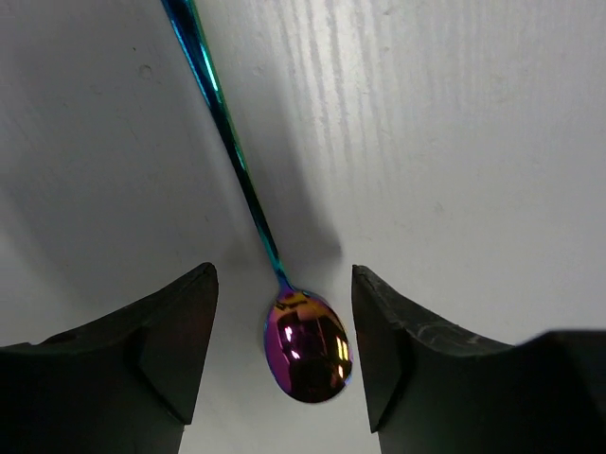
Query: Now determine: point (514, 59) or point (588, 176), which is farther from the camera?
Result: point (588, 176)
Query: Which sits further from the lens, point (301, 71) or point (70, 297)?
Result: point (70, 297)
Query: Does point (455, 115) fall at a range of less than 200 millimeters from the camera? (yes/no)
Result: yes
